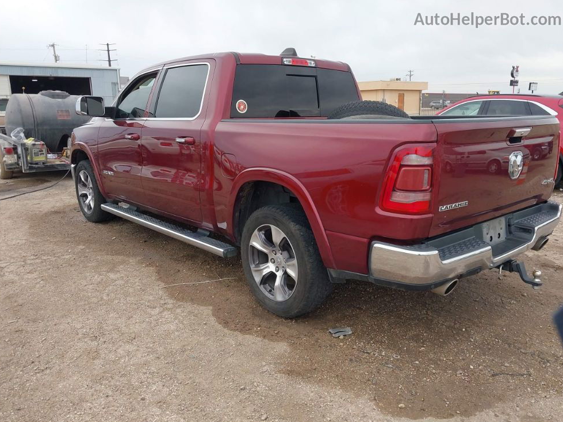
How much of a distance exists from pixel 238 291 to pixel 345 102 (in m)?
2.26

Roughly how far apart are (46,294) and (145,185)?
1.38m

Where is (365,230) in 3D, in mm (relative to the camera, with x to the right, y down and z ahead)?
(507, 116, 2810)

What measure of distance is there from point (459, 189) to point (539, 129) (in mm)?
1035

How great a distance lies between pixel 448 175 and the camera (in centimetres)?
266

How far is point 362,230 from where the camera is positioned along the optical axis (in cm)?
283

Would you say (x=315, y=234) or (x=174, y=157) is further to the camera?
(x=174, y=157)

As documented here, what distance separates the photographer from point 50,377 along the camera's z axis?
2.93 m

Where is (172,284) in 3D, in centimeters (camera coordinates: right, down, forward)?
(-102, 68, 438)

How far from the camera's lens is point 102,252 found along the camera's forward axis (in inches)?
211

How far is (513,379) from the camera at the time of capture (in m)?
2.83

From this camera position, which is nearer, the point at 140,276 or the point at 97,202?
the point at 140,276

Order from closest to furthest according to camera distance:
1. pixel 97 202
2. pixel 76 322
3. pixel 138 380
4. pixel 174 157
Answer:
pixel 138 380 < pixel 76 322 < pixel 174 157 < pixel 97 202

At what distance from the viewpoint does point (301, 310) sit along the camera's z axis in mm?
3377

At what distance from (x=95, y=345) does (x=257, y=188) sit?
1.67m

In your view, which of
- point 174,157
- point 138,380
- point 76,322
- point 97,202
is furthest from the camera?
point 97,202

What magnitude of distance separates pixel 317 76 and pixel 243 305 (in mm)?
2332

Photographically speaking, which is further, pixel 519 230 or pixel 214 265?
pixel 214 265

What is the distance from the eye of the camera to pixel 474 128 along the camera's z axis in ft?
8.95

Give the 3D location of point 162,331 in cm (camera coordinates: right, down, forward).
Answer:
(-89, 90, 349)

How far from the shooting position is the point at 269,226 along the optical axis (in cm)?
352

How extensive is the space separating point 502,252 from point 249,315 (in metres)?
1.92

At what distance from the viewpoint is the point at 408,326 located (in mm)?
3494
